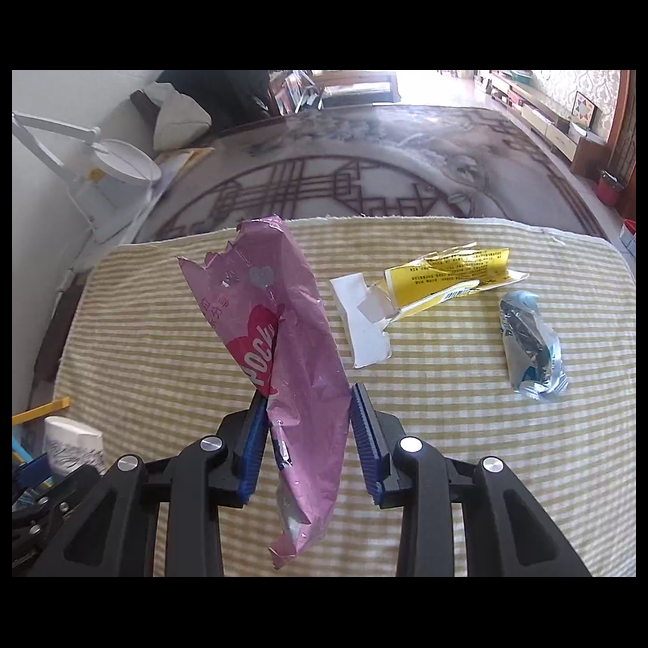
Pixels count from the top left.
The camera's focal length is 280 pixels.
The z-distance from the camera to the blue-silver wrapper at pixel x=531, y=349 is 15.4 cm.
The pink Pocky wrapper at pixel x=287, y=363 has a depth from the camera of 11.1 cm.
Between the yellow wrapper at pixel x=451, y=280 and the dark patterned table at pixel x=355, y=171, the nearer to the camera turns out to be the yellow wrapper.
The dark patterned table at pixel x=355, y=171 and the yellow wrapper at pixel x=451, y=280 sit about 23.6 cm from each other.
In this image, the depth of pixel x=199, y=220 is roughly 34.1 cm.
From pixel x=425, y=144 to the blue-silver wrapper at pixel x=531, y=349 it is 35.0 cm.
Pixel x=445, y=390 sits 18.6 cm from the camera.
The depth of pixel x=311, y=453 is 10.4 cm.
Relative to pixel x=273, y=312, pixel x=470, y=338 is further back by 8.8 cm.
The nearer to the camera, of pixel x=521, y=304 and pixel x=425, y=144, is pixel x=521, y=304.
